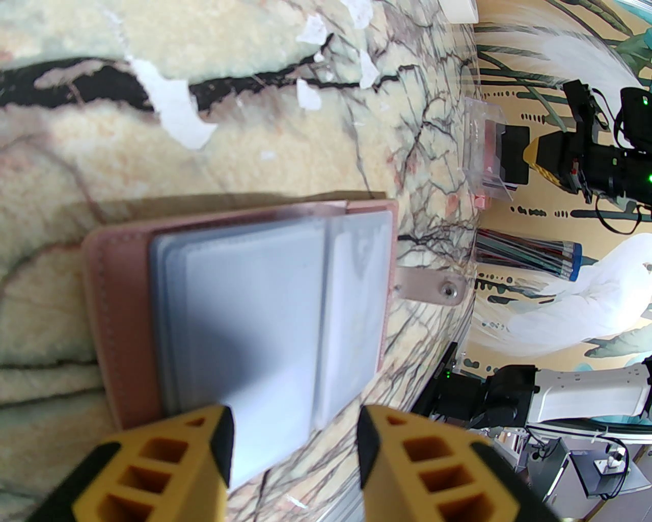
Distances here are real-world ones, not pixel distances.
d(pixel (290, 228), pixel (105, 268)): 0.055 m
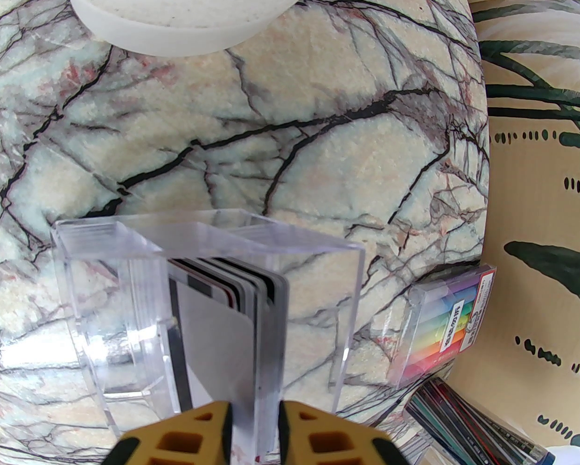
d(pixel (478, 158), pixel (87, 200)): 0.296 m
